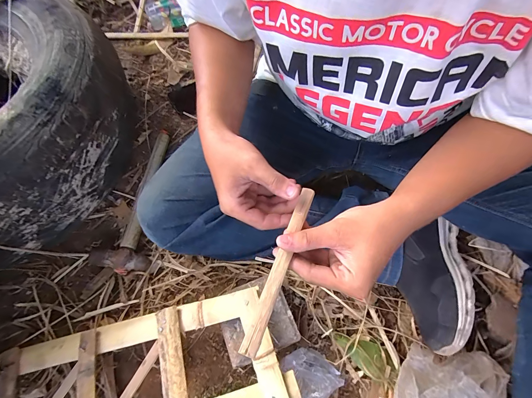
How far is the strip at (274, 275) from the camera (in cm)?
25.5
